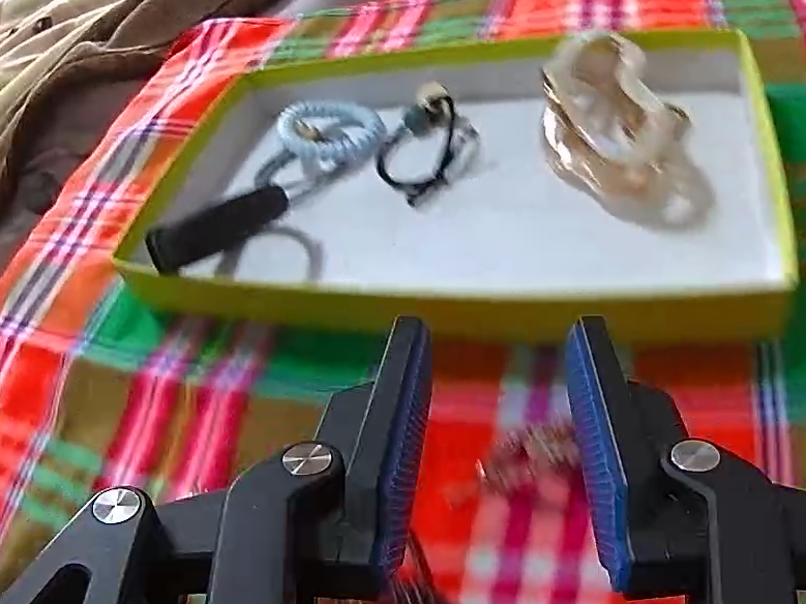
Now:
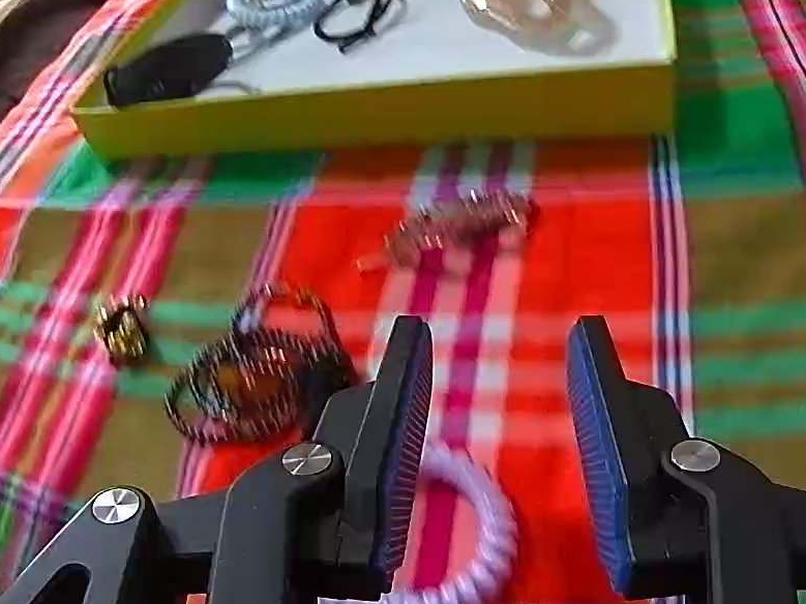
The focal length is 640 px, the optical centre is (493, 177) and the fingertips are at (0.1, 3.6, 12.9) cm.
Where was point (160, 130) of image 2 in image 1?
[212, 299]
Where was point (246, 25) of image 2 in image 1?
[300, 155]
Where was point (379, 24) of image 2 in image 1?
[450, 170]
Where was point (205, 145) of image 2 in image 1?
[265, 316]
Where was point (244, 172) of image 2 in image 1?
[312, 354]
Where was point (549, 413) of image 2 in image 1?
out of view
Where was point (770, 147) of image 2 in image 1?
out of view
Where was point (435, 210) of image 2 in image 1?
[527, 433]
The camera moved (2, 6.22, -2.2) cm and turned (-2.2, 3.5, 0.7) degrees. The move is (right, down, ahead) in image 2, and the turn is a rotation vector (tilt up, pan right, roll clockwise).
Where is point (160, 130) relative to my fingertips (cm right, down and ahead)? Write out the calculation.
In image 1: (212, 299)
Lens distortion: too large to triangulate
Depth ≈ 25.5 cm
Right of the camera ≈ -14.7 cm
Down from the camera ≈ -2.1 cm
From the fingertips = (right, down, depth) - fingertips = (-14.7, -2.1, 25.5) - (0.1, 3.6, 12.9) = (-14.8, -5.7, 12.6) cm
If I closed now, would that point be between the fingertips? no
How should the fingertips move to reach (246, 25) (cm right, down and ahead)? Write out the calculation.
In image 1: (300, 155)
Lens distortion: too large to triangulate
Depth ≈ 31.9 cm
Right of the camera ≈ -13.3 cm
Down from the camera ≈ -8.2 cm
From the fingertips = (right, down, depth) - fingertips = (-13.3, -8.2, 31.9) - (0.1, 3.6, 12.9) = (-13.4, -11.8, 19.0) cm
If I closed now, would that point be between the fingertips? no
